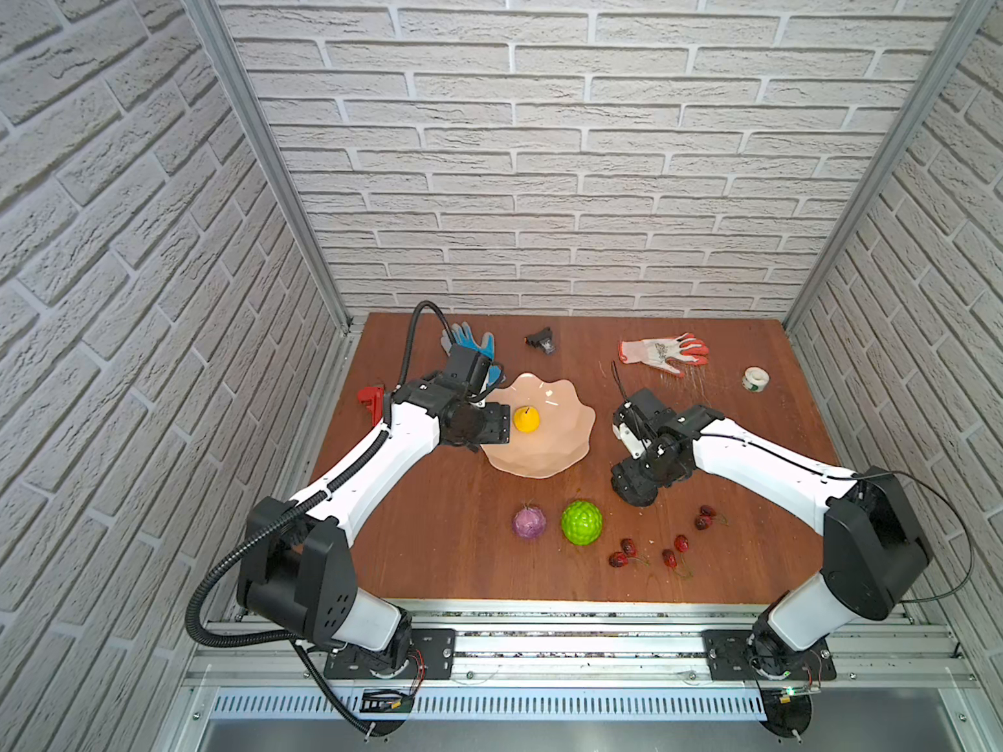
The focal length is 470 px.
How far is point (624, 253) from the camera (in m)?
1.138
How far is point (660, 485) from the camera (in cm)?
78.2
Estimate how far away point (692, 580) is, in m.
0.836
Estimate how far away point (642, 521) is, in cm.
90.8
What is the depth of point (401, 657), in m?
0.678
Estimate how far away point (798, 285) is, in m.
1.199
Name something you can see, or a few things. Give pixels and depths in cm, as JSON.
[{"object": "green bumpy fake fruit", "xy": [582, 521], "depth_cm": 83.2}, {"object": "white tape roll", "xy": [754, 378], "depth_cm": 111.0}, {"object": "aluminium rail frame", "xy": [507, 675], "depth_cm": 74.3}, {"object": "fake cherry pair", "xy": [706, 514], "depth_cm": 89.6}, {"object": "red white work glove", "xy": [659, 353], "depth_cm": 117.9}]
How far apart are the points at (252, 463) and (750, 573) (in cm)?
95.1
